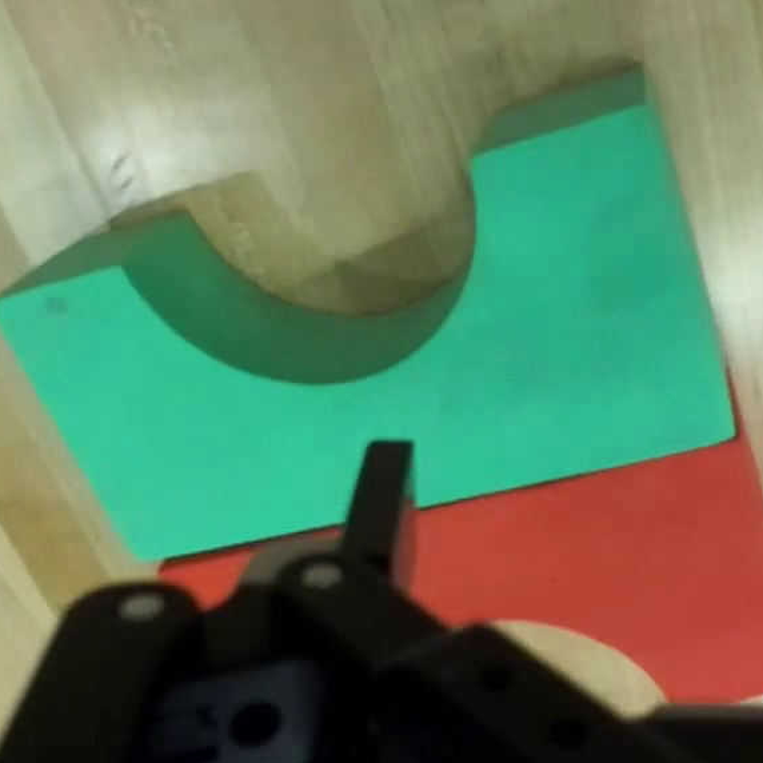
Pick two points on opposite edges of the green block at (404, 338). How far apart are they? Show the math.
Actual span ≈ 15.1 cm
Edges: (66, 441), (693, 251)
Span in pixels = sqrt((693 - 66)^2 + (441 - 251)^2) = 655 px
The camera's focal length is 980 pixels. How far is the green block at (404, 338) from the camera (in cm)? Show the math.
Distance from the camera = focal length * actual span / span in pixels = 980 * 15.1 / 655 = 22.6 cm
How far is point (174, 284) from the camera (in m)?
0.224
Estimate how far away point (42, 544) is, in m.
0.298
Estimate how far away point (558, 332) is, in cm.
20.5
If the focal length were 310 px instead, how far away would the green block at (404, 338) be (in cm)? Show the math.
Distance from the camera = focal length * actual span / span in pixels = 310 * 15.1 / 655 = 7.1 cm
